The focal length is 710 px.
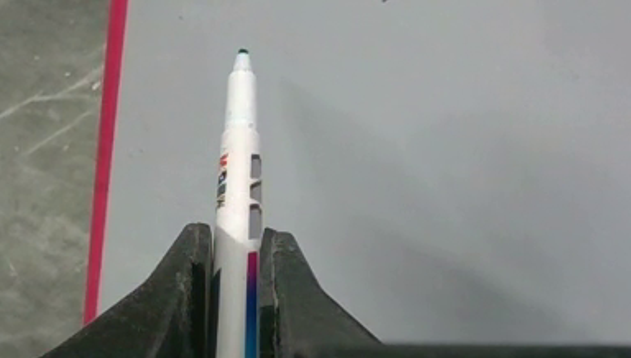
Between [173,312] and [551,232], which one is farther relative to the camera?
[551,232]

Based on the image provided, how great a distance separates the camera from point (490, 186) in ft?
0.911

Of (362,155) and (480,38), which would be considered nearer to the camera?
(480,38)

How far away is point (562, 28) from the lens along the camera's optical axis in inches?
9.28

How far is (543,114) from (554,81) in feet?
0.045

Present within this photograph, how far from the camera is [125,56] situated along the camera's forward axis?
248 millimetres

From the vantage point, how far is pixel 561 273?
302 millimetres

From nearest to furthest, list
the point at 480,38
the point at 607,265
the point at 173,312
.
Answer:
the point at 173,312, the point at 480,38, the point at 607,265

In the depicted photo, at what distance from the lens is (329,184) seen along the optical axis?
11.18 inches

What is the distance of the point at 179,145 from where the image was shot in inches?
10.71

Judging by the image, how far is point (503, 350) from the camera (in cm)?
3.7

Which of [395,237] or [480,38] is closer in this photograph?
[480,38]

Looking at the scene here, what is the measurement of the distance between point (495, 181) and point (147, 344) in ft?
0.681

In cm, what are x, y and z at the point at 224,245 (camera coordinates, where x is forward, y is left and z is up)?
(14.0, 1.8, -1.3)

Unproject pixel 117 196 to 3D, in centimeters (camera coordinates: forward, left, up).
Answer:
(28.8, 8.1, -0.7)

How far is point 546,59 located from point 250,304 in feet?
0.519

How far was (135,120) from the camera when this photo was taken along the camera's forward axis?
265 mm

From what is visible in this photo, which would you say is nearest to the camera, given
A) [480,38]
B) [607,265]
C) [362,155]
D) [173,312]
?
[173,312]

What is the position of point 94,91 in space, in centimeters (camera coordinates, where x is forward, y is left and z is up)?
(44.7, 14.2, 5.6)

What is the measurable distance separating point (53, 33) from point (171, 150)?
0.754ft

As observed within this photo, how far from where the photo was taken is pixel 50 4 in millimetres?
460

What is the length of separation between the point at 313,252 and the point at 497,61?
114mm

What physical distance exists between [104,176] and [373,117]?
110 millimetres
